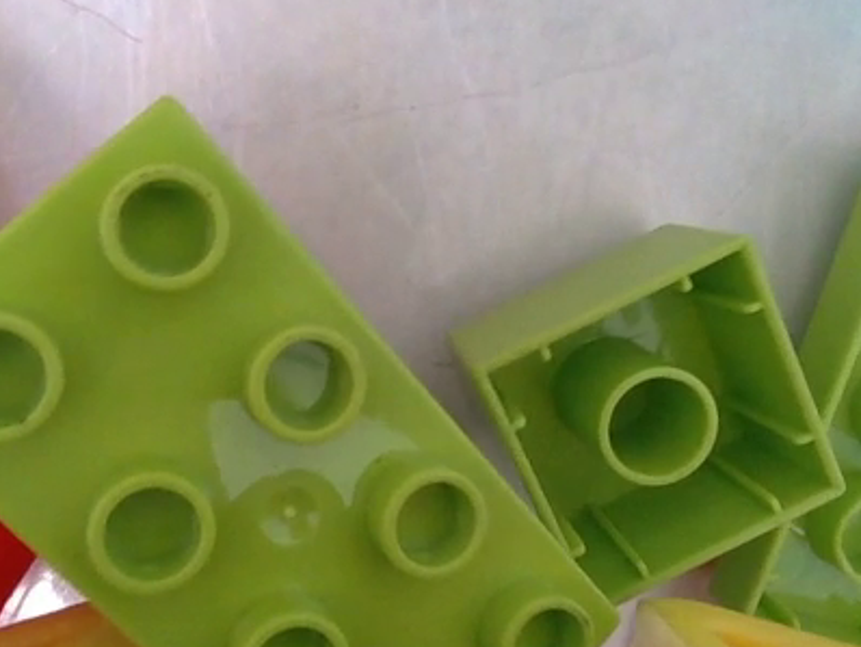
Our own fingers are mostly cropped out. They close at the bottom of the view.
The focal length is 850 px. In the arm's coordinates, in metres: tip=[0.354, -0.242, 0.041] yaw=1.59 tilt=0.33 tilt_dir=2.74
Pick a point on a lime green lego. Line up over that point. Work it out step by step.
Lime green lego: pixel (254, 494)
Spot straight below the gripper: (388, 644)
Offset right in the picture ≈ -0.014 m
Offset up in the picture ≈ 0.024 m
Picture right, in the arm's axes = (cos(yaw), sin(yaw)) = (cos(1.59), sin(1.59)) = (-0.019, 1.000)
Picture up, in the arm's axes = (-sin(yaw), cos(yaw)) = (-1.000, -0.019)
Move = offset right × picture right + offset up × picture up = -0.014 × (-0.019, 1.000) + 0.024 × (-1.000, -0.019) = (-0.024, -0.014) m
Goal = tip + move = (0.354, -0.242) + (-0.024, -0.014) = (0.330, -0.256) m
Distance to move = √((-0.024)² + (-0.014)²) = 0.028 m
Lined up to begin with (within 0.02 m)? 0.028 ≥ 0.02, so no
